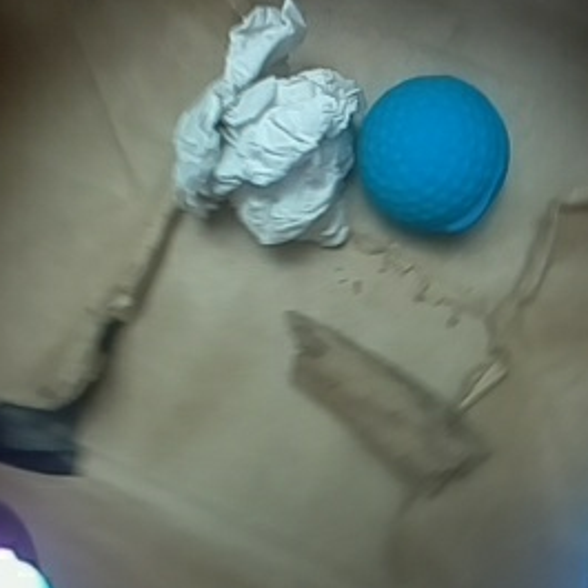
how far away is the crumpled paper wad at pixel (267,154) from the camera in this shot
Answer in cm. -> 17.6
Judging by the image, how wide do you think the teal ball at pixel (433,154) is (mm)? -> 38
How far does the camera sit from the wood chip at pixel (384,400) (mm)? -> 202
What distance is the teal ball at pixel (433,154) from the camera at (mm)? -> 180
